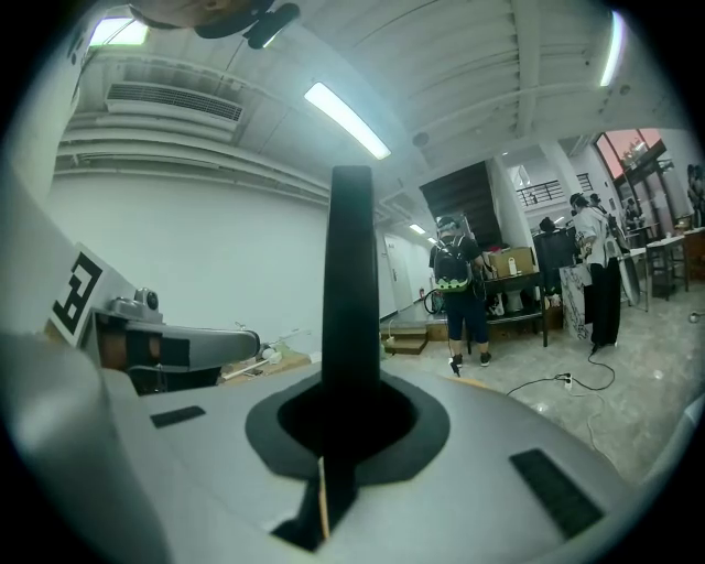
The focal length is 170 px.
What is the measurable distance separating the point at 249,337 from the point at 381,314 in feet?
11.34

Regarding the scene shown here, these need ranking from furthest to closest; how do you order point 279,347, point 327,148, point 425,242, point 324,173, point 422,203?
1. point 425,242
2. point 422,203
3. point 324,173
4. point 327,148
5. point 279,347

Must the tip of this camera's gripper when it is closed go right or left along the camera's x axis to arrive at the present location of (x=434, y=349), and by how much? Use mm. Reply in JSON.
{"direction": "right", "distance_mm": 1203}

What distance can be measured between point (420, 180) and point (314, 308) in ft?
8.57

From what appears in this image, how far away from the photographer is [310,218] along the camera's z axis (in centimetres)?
238.6

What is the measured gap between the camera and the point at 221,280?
1382mm

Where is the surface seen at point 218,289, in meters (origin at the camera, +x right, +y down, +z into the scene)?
(-1.260, 0.071, 1.348)

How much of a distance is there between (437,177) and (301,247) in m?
2.47

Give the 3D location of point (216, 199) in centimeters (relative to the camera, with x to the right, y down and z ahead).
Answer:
(-145.2, -88.8, 140.6)

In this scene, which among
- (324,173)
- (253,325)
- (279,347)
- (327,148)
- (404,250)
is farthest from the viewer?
(404,250)

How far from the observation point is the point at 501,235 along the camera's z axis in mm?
2955

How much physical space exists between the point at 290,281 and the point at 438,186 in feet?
9.99

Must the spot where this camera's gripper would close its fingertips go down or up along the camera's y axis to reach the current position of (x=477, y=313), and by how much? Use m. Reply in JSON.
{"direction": "down", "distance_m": 0.248}

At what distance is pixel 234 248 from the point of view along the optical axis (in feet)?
4.98

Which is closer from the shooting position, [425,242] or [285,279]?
[285,279]

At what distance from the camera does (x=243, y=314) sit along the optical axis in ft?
4.88

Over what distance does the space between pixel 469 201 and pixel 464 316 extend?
2584 millimetres

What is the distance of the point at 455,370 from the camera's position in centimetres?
142.3

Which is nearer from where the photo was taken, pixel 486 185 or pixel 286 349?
pixel 286 349

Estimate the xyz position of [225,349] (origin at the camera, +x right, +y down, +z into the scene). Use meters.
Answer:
(-0.087, 0.047, 0.095)

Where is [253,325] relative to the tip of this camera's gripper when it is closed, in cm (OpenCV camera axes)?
(-98.2, 39.5, 143.0)

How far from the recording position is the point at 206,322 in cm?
121.1

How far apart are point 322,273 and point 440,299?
231.6cm

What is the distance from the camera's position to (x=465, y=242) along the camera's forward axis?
1.37 meters

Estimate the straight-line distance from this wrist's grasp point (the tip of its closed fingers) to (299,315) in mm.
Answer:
1983

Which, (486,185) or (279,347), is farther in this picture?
(486,185)

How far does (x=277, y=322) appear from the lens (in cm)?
173.4
